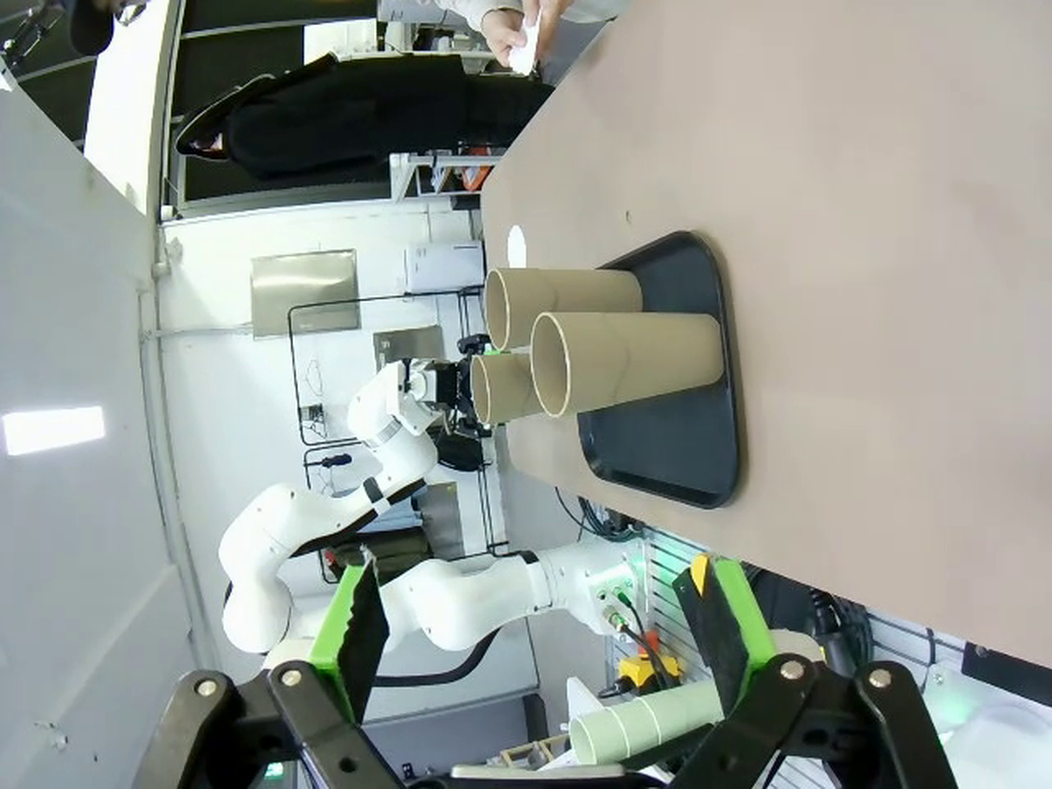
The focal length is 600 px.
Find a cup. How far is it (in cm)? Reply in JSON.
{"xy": [520, 295], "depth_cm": 57.1}
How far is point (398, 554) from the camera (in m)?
4.019
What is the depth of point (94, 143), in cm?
322.2
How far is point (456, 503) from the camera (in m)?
4.467
